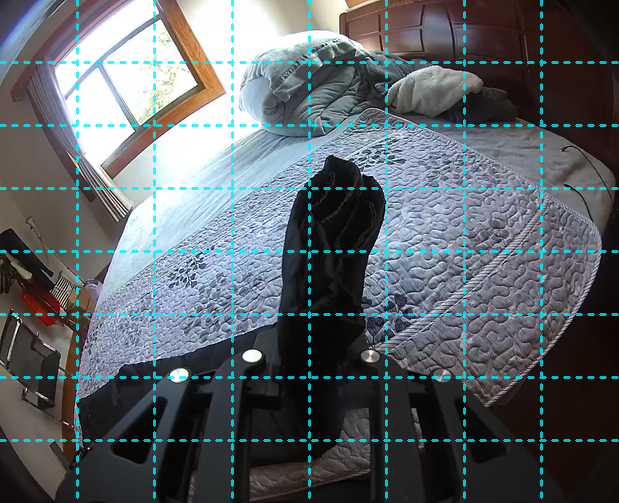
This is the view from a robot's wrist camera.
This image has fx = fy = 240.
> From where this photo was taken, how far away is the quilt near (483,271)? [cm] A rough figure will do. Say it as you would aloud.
twenty-nine centimetres
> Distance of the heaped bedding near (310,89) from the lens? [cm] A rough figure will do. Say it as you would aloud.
eighty-three centimetres
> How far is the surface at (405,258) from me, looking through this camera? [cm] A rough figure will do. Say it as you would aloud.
thirty-six centimetres
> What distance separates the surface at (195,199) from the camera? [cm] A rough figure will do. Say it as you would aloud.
one hundred centimetres
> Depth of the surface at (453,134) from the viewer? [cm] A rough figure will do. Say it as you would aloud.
fifty-four centimetres
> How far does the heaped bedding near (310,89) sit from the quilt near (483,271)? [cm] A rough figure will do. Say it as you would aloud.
ninety-four centimetres
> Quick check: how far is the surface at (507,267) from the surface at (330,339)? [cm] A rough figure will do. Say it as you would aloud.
thirty-six centimetres
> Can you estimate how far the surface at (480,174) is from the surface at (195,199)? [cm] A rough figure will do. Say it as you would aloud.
one hundred nine centimetres
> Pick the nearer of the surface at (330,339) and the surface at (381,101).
the surface at (330,339)
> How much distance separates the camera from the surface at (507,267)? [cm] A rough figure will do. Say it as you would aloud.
twenty-seven centimetres
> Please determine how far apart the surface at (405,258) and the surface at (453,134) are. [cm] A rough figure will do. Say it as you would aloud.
forty-nine centimetres
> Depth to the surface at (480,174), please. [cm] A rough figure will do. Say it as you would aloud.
forty centimetres
